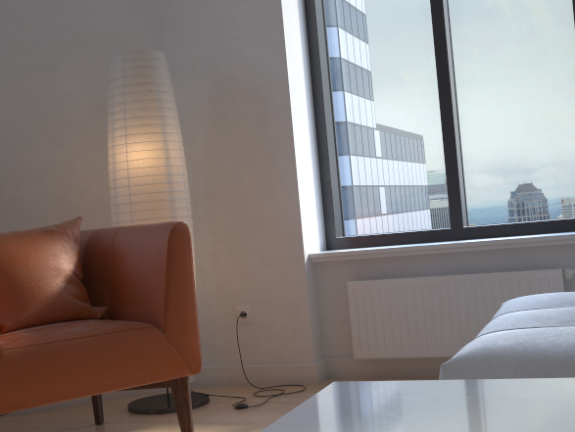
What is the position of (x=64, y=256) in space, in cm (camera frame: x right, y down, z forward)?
(-82, 15, 315)

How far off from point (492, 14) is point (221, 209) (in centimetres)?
158

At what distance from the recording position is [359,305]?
13.0ft

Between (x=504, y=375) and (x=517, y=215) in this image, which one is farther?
(x=517, y=215)

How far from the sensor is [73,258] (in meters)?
3.21

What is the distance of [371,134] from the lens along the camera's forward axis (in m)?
4.37

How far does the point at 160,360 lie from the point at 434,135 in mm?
1975

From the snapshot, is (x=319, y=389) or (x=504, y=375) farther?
(x=319, y=389)

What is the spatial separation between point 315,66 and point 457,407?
10.3 ft

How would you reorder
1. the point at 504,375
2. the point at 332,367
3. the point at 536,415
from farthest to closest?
the point at 332,367 → the point at 504,375 → the point at 536,415

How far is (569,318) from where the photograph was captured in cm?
233

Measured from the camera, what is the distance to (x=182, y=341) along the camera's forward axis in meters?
2.97

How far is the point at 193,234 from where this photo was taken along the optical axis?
384 cm

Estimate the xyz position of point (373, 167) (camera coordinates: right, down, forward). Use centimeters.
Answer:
(43, -25, 437)

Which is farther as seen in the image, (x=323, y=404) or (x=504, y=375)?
(x=504, y=375)

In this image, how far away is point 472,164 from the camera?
165 inches

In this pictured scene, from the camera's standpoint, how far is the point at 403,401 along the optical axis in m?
1.43

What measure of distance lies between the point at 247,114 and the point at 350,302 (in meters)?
1.00

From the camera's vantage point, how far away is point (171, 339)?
9.69ft

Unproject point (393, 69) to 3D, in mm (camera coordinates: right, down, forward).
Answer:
(523, -728, 4326)

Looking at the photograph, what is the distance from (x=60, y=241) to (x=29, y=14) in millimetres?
1346

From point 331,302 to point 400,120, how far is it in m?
0.97

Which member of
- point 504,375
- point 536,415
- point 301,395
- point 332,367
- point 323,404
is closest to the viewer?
point 536,415
